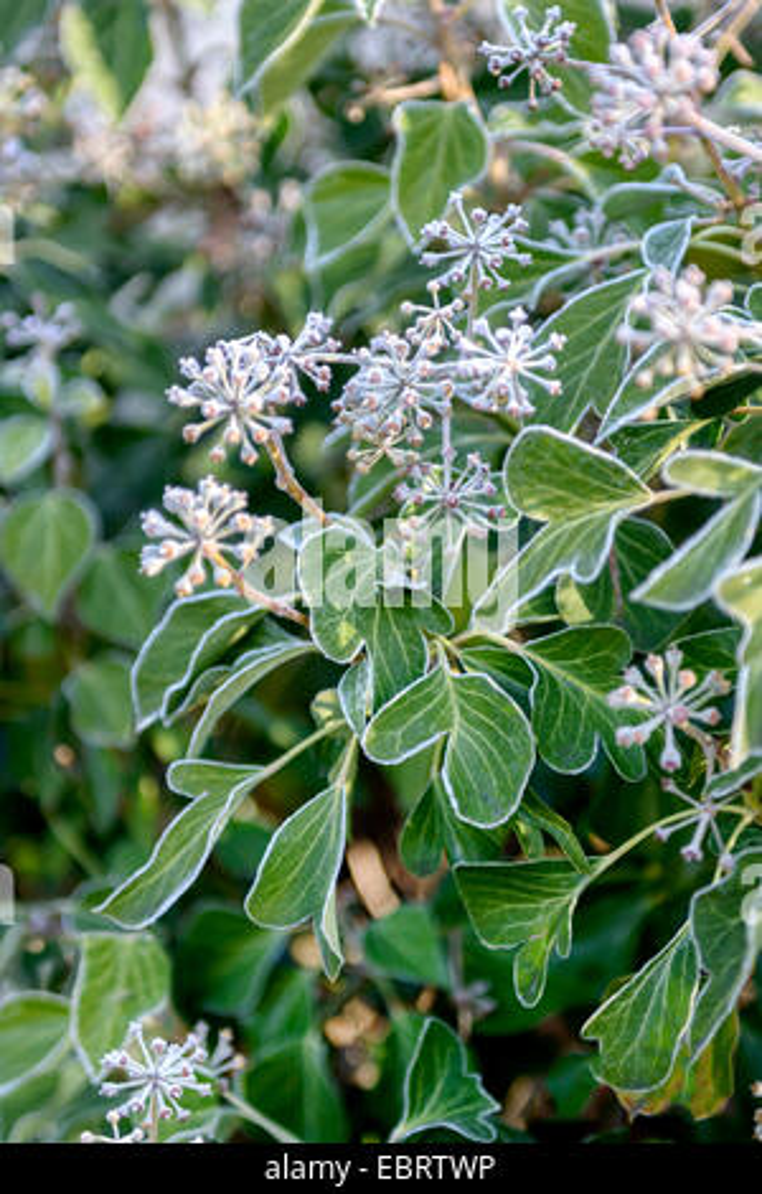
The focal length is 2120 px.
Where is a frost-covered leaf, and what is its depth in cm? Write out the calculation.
Pixel: (562, 516)
Edge pixels: (501, 628), (595, 448)
Span in the image = sqrt((595 - 501)^2 + (628 - 448)^2) = 203 px
Physical span ≈ 5.1 cm
Distance from the camera = focal length * physical span / span in the image = 2120 * 5.1 / 203 = 53.3 cm
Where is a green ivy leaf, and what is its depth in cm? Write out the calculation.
Pixel: (306, 872)
Edge pixels: (326, 788), (328, 976)
Span in the image = sqrt((328 - 326)^2 + (976 - 788)^2) = 188 px
Physical span ≈ 5.0 cm
Distance from the camera = focal length * physical span / span in the image = 2120 * 5.0 / 188 = 56.4 cm
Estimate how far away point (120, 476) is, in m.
0.907
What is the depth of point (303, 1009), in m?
0.728
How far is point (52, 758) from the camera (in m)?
0.878
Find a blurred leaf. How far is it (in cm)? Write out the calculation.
Pixel: (115, 992)
Edge pixels: (82, 1063), (140, 936)
Span in the image = sqrt((140 - 82)^2 + (1063 - 936)^2) = 140 px
Physical span ≈ 4.5 cm
Distance from the camera = focal length * physical span / span in the image = 2120 * 4.5 / 140 = 68.1 cm
